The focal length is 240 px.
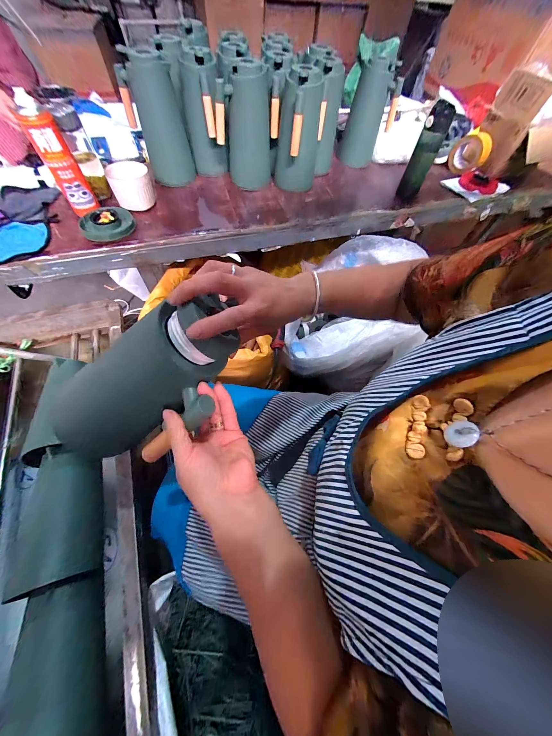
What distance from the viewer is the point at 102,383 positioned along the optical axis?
335 mm

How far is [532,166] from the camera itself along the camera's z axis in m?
0.90

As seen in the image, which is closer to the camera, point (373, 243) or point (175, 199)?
point (373, 243)

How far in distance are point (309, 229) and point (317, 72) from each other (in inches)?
14.93

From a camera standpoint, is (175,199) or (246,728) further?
(175,199)

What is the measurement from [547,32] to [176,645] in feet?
7.37

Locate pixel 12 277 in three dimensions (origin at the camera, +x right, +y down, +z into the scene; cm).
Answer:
(-65.2, -22.4, 59.2)

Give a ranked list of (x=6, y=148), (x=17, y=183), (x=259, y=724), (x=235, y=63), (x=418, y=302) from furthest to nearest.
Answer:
(x=6, y=148) > (x=17, y=183) > (x=235, y=63) > (x=259, y=724) > (x=418, y=302)

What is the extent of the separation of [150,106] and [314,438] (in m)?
1.02

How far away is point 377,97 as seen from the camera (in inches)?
35.69

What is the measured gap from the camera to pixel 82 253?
1.952ft

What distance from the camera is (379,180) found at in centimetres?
87.1

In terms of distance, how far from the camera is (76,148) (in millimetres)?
623

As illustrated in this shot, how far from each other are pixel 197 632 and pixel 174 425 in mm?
531

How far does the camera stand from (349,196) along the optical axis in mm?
860

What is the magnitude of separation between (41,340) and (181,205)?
60.1 cm

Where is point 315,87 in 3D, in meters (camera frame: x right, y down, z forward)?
(0.112, -0.788, 0.672)

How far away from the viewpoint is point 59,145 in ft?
1.79

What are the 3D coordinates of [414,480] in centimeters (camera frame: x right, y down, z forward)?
(10.4, 8.5, 18.0)

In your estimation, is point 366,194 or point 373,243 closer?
point 373,243

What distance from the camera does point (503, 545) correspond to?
0.390 ft

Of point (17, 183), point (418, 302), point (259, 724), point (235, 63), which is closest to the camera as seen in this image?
point (418, 302)

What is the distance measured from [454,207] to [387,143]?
48.0cm
